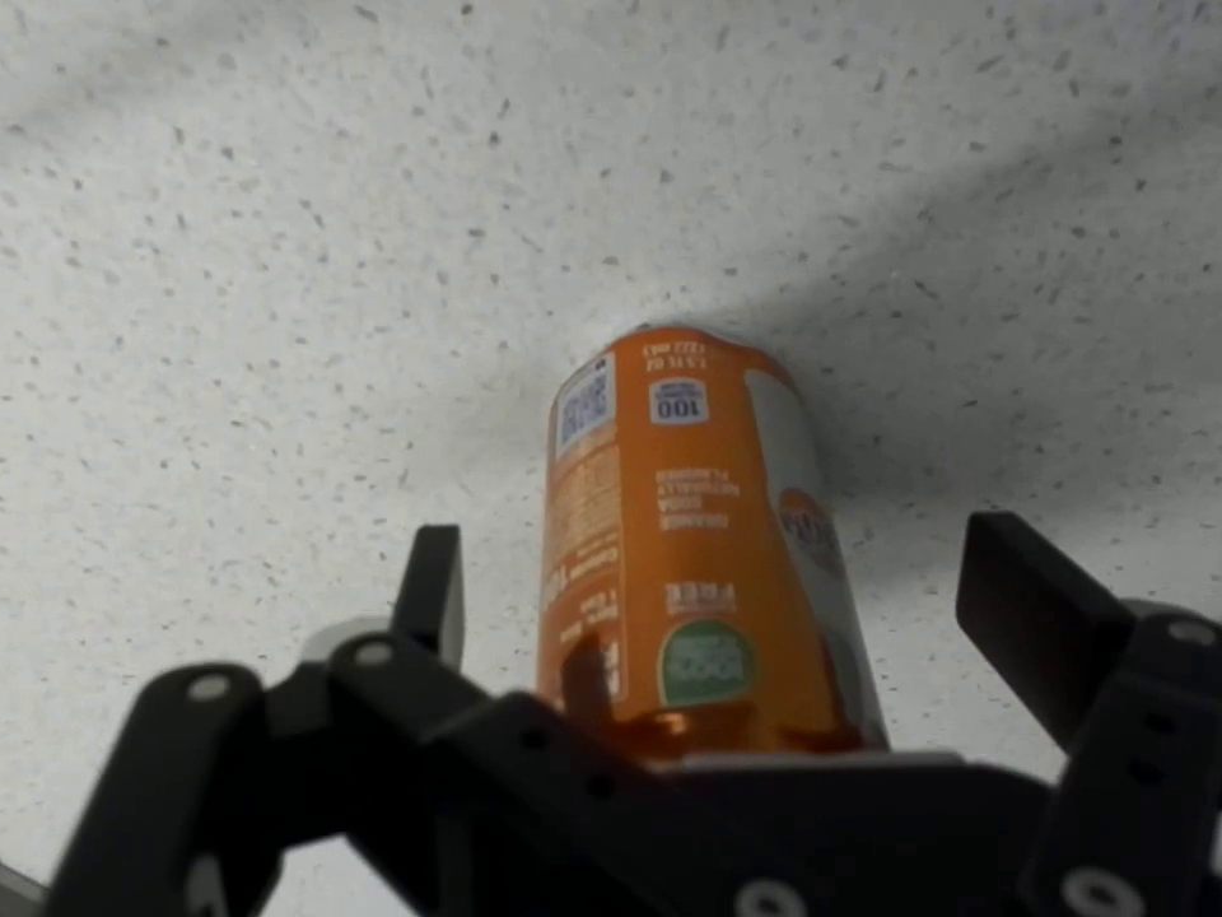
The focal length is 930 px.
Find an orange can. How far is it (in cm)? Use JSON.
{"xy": [702, 638], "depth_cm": 13.7}
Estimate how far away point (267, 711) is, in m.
0.110
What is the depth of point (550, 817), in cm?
7.9
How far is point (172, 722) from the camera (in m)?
0.100
